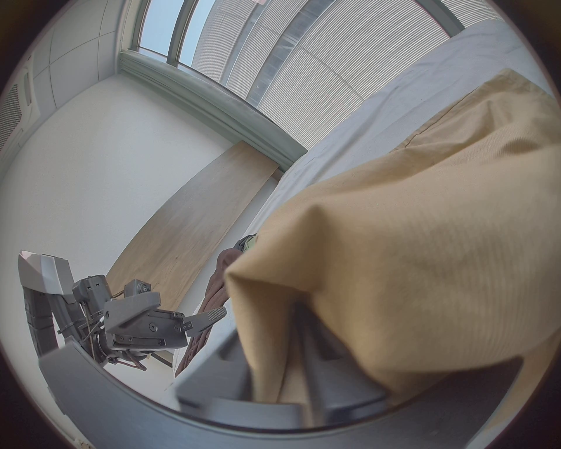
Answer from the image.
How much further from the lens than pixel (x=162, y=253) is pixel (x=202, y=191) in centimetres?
22.2 centimeters

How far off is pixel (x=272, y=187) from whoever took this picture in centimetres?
117.6 centimeters

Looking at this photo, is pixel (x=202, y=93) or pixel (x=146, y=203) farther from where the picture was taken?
Pixel (x=202, y=93)

